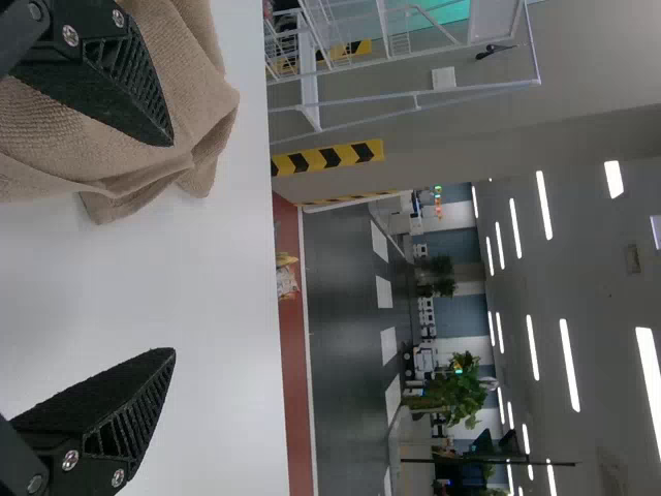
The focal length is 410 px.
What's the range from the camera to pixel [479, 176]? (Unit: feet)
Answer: 9.0 feet.
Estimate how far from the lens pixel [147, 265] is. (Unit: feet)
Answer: 1.0 feet.
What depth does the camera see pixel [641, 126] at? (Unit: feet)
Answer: 7.0 feet.
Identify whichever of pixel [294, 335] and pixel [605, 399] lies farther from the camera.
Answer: Pixel [605, 399].
